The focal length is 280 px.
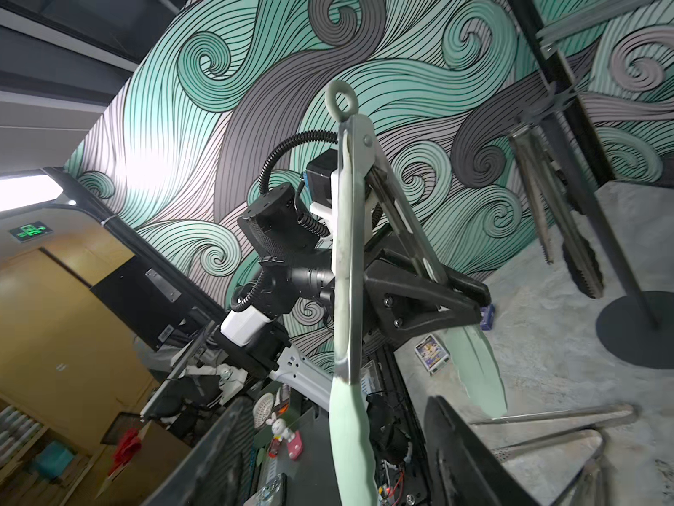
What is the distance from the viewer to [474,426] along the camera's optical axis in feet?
1.804

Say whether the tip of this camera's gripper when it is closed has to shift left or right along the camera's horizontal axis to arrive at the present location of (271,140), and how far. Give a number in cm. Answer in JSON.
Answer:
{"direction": "left", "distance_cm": 16.2}

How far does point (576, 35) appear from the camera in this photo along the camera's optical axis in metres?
0.594

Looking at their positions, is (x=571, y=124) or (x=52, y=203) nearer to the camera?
(x=52, y=203)

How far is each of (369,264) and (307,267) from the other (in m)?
0.082

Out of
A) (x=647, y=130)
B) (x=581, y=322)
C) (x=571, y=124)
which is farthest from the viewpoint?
(x=571, y=124)

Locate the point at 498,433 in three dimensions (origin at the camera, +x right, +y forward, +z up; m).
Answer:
(0.289, 0.515, -0.300)

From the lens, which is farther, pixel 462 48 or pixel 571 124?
pixel 571 124

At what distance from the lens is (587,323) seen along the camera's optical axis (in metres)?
0.546

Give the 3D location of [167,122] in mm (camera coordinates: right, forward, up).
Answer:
(-399, 656, 287)

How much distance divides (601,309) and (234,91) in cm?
87.1

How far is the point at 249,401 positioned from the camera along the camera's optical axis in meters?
0.098

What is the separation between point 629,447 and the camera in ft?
1.306

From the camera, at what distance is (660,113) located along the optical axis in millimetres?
557

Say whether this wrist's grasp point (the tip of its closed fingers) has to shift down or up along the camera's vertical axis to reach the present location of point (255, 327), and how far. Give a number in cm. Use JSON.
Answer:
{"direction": "down", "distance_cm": 6.0}

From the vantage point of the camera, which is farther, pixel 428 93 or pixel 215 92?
pixel 428 93

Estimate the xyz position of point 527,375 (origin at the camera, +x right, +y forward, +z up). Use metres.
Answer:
(0.364, 0.552, -0.218)

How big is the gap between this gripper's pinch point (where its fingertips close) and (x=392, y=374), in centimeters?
75.1

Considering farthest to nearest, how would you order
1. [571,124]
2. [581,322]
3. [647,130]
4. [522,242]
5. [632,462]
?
[522,242] → [571,124] → [647,130] → [581,322] → [632,462]

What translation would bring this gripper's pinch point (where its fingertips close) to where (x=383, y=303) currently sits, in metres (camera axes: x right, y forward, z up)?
(0.037, 0.123, 0.014)

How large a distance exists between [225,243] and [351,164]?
2.257 ft

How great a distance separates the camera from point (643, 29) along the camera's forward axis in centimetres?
49.3

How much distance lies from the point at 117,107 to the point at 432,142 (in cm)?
75.6

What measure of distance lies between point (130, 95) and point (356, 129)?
718 mm

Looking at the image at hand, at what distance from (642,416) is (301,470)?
0.711m

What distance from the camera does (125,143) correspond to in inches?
26.12

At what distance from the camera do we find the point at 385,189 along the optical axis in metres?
0.179
